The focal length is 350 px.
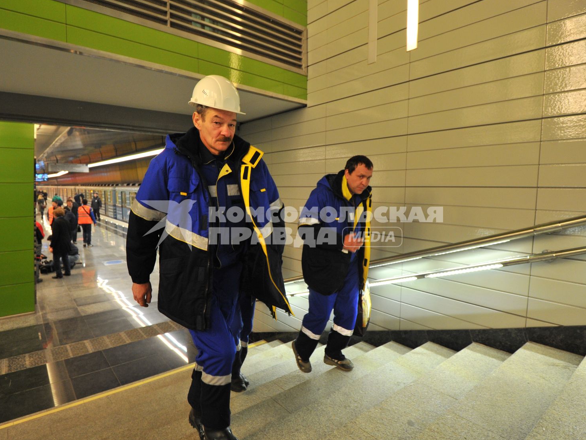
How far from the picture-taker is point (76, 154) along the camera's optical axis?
1780 cm

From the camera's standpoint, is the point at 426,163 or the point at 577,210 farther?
the point at 426,163

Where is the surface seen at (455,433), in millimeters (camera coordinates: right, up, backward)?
(805, -1052, -1705)

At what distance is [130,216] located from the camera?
1.75m

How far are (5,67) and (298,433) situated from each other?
3.97m

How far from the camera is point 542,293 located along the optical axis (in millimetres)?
2687

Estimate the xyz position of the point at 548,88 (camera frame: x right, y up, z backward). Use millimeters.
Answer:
(1924, 990, -2658)

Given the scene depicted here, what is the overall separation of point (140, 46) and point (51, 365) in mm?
3751

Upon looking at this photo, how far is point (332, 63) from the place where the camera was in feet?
14.6

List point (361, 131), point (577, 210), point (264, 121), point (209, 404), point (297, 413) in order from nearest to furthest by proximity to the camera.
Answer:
point (209, 404)
point (297, 413)
point (577, 210)
point (361, 131)
point (264, 121)

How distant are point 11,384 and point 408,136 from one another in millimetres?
4904

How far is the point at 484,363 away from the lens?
8.73 feet

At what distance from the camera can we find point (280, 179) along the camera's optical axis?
216 inches

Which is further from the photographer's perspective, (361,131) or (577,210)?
(361,131)

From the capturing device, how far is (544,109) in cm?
267

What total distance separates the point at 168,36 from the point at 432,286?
12.0ft

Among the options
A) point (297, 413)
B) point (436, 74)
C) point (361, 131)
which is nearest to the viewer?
point (297, 413)

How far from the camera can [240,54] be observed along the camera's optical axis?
13.7 ft

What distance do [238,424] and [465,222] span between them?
248 centimetres

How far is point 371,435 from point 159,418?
1460mm

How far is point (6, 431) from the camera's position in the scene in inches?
95.3

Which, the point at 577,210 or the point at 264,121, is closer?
the point at 577,210

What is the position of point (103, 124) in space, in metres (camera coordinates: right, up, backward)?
(-2.52, 1.27, -4.62)
